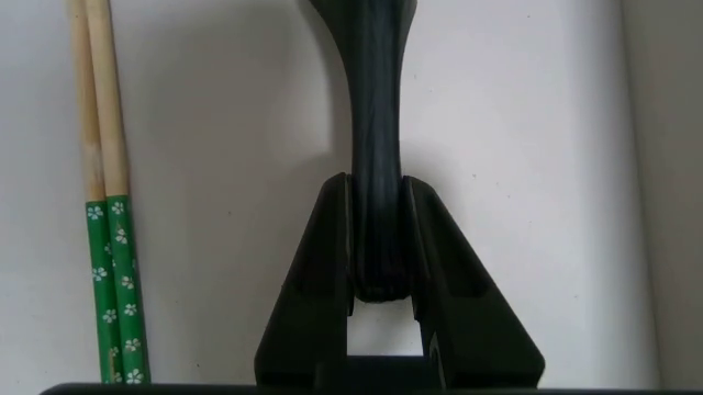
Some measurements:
depth at the chopsticks seen at (104, 219) - 5.9 in
direct distance the surface at (56, 292)–the chopsticks seen at (104, 219) - 1.5 in
the surface at (326, 245) depth value - 4.0 in
the surface at (527, 49) depth (from camera) - 6.0 in
d(the surface at (326, 245), the surface at (498, 249)) - 3.2 in
farther object (the surface at (56, 292) | the surface at (280, 359)) - The surface at (56, 292)
the surface at (319, 46) depth from viewpoint - 6.0 in
